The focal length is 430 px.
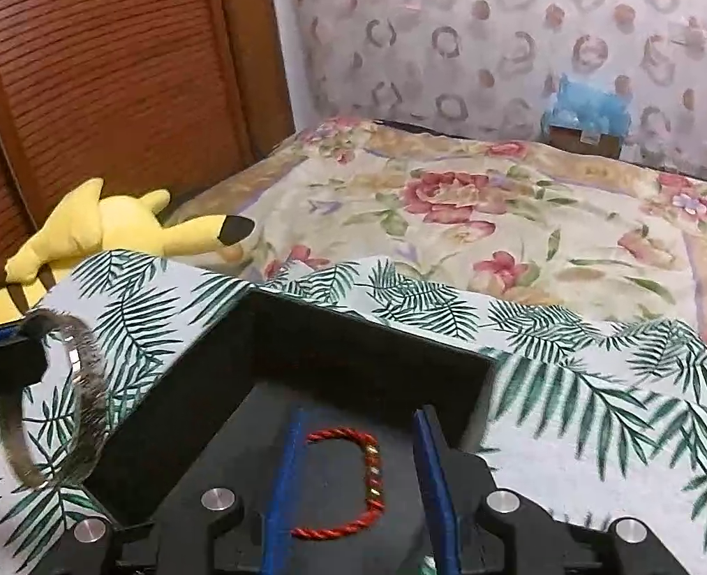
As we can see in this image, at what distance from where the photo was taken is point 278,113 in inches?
84.95

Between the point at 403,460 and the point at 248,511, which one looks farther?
the point at 403,460

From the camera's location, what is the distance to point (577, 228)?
83.6 cm

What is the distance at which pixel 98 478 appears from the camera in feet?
0.47

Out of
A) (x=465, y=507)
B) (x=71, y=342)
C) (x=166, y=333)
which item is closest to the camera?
(x=465, y=507)

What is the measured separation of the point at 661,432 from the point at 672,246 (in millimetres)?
810

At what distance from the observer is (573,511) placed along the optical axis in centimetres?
15.2

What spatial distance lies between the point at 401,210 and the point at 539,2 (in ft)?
4.21

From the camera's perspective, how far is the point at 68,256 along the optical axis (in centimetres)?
57.7

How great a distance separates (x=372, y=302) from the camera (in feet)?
2.15

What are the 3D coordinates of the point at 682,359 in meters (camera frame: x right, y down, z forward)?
(0.353, 0.071, 0.358)

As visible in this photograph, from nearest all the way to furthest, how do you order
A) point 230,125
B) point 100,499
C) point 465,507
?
point 465,507 < point 100,499 < point 230,125

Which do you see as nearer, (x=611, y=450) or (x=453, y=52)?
(x=611, y=450)

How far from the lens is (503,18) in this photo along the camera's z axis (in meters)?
1.50

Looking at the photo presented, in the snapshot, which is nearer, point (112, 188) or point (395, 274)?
point (395, 274)

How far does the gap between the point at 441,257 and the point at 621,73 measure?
1.41 metres

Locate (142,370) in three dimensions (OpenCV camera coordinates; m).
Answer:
(-0.142, 0.054, 0.260)

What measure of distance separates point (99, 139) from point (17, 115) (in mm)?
234

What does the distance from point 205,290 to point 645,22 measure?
190.1 cm

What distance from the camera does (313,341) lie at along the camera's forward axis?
20.1 cm

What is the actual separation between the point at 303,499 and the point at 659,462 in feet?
0.57

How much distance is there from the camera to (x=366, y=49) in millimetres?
1873

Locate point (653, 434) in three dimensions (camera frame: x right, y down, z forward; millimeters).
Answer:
(153, 72, 170)
